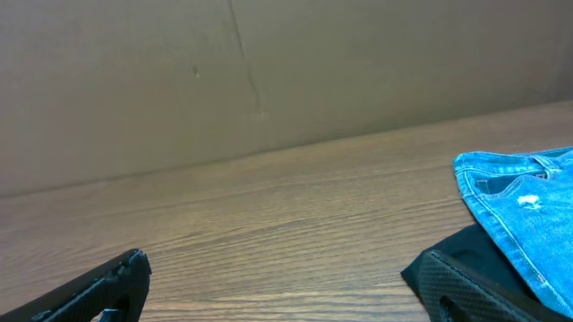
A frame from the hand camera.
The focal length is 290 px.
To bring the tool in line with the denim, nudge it right.
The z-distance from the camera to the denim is 32.9 centimeters.
